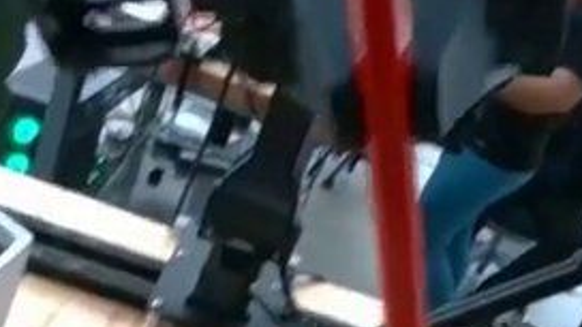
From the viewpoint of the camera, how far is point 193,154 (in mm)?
2869

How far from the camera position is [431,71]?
0.102 meters

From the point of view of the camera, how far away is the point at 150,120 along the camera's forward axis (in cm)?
289.7

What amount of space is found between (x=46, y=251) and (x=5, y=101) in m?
0.320

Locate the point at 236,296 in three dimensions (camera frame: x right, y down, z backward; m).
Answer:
(-0.052, 0.129, -0.668)

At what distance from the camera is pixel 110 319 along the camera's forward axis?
643mm

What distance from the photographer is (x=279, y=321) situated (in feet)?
2.266

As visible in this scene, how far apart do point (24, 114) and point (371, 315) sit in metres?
1.755

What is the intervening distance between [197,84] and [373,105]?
64.81 inches

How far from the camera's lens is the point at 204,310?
0.668m

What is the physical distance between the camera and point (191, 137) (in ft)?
9.458

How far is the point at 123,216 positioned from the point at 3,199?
12.8 centimetres

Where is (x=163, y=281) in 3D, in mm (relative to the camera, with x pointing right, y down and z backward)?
(-124, 117, -690)

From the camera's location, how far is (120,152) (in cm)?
281.4

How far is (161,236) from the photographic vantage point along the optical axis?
80.8 cm

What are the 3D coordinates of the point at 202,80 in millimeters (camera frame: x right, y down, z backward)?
(-208, -196, -1724)
